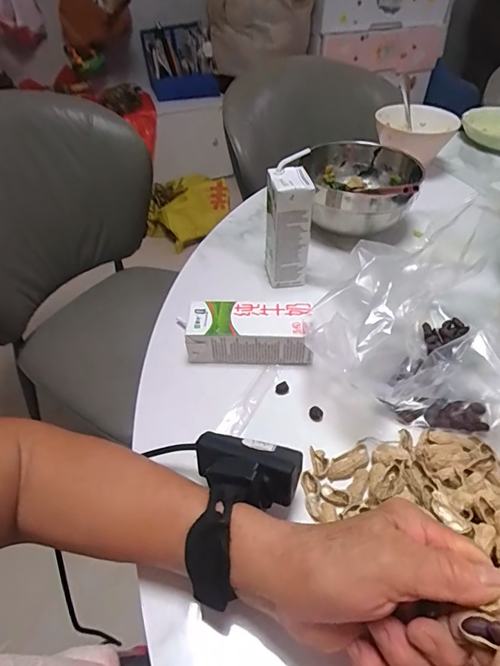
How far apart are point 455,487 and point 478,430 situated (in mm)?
61

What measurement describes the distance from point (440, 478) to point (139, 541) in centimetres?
22.1

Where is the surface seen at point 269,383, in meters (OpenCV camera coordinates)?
(0.018, 0.047, 0.390)

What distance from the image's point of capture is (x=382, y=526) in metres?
0.207

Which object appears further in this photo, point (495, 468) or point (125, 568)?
point (125, 568)

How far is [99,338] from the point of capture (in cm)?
92.0

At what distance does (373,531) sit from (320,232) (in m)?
0.429

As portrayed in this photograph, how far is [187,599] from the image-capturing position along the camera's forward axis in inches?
10.58

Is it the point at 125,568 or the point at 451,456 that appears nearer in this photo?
the point at 451,456

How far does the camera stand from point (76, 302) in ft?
3.239

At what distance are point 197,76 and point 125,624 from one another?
8.266 feet

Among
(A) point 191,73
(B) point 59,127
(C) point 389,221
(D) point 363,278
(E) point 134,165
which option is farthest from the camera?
(A) point 191,73

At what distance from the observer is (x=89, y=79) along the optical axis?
2226 millimetres

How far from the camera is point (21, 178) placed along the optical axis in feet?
3.172

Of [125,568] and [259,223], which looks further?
[259,223]

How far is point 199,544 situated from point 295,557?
0.056 metres

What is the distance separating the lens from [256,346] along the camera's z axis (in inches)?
15.30

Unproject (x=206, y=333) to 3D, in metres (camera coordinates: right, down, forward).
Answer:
(-0.039, 0.000, 0.384)

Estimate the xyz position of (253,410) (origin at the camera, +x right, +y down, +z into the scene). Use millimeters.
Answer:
(3, 68, 371)

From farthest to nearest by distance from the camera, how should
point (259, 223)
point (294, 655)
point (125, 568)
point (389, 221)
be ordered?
point (259, 223), point (389, 221), point (125, 568), point (294, 655)

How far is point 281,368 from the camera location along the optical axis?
0.403m

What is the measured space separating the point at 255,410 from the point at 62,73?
84.53 inches

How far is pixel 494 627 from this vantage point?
18.0 cm
